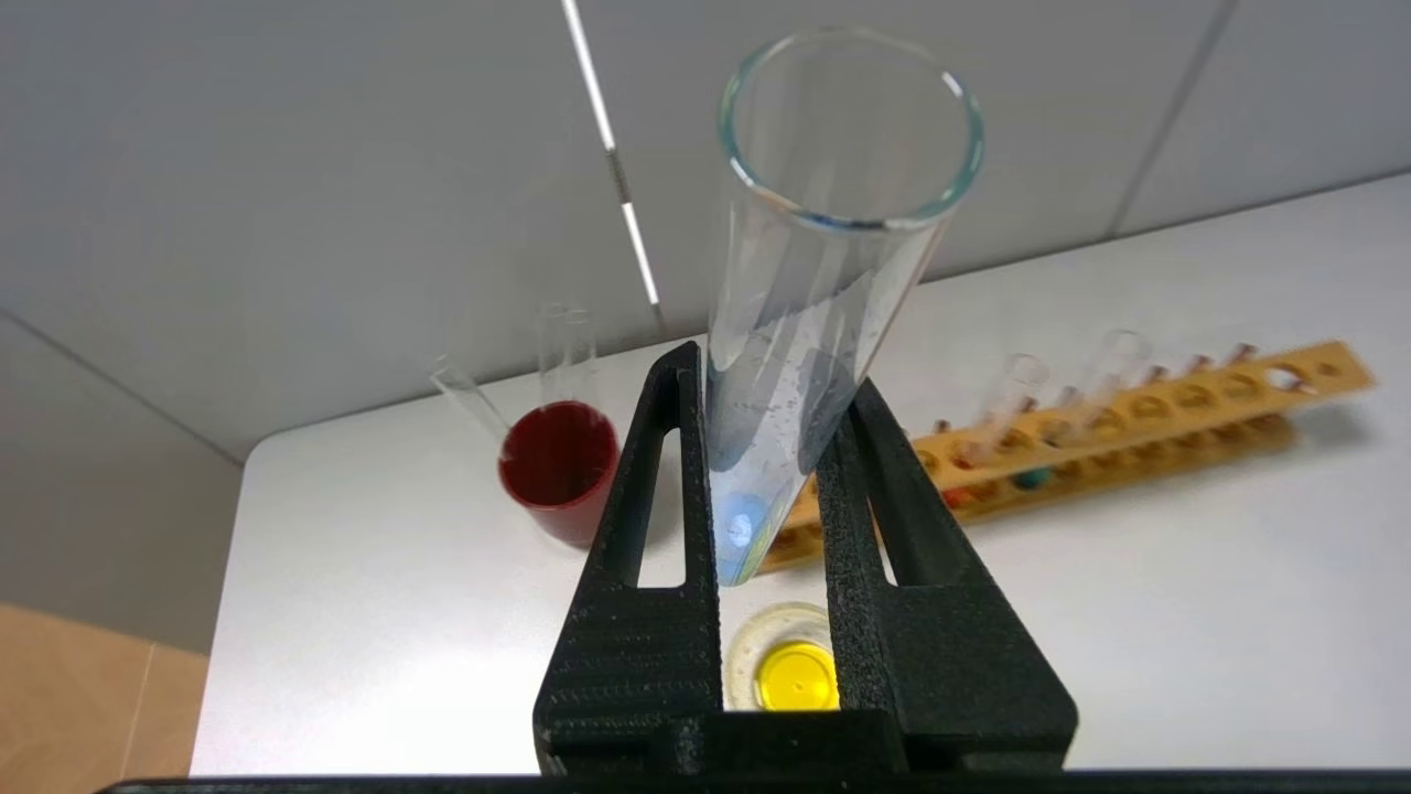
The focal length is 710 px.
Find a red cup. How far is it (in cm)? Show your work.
Position in the image: (560, 442)
Edges: (539, 523), (575, 401)
Span in the image = sqrt((575 - 539)^2 + (523 - 401)^2) = 127 px
Real span: about 8.9 cm
Distance = focal length * real span / span in the image = 710 * 8.9 / 127 = 49.8 cm
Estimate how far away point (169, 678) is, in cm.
137.2
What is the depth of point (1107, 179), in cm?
57.1
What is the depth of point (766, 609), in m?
0.48
